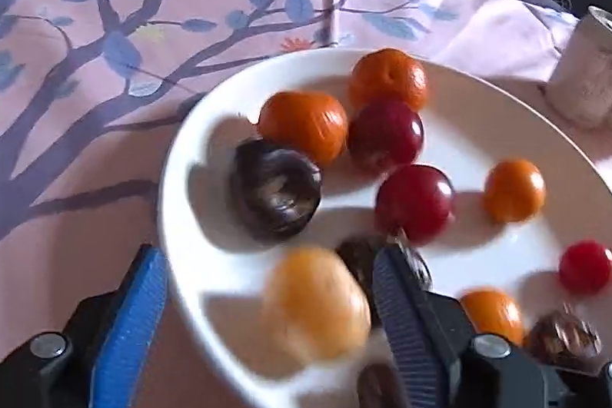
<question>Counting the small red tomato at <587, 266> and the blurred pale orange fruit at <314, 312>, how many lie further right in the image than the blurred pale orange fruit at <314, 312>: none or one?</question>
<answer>one</answer>
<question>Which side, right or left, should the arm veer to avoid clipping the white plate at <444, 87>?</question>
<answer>left</answer>
